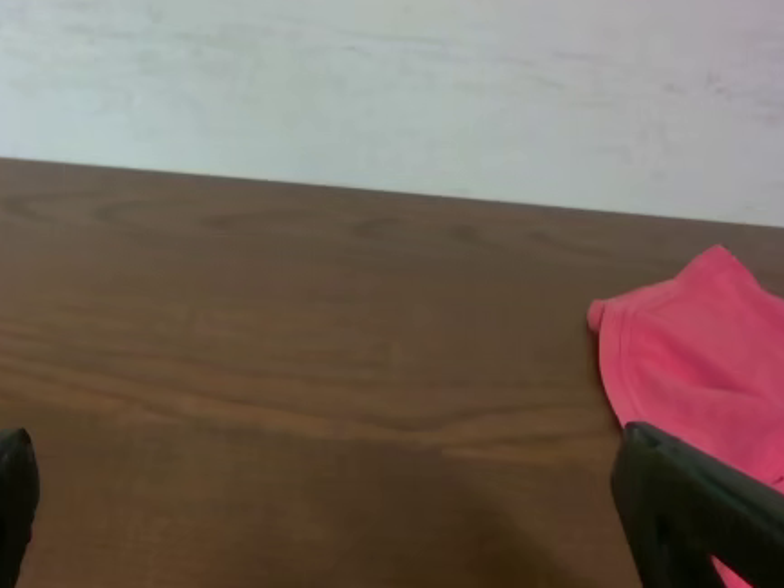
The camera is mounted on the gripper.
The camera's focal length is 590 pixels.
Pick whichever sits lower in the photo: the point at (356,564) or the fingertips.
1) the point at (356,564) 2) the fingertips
1) the point at (356,564)
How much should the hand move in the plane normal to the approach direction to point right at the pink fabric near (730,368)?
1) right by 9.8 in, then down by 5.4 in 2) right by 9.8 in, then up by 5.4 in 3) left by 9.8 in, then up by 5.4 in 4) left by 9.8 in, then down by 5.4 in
1) right by 9.8 in, then down by 5.4 in
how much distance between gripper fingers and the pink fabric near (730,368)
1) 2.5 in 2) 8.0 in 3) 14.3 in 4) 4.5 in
3) 14.3 in
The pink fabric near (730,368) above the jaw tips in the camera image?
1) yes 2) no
1) yes
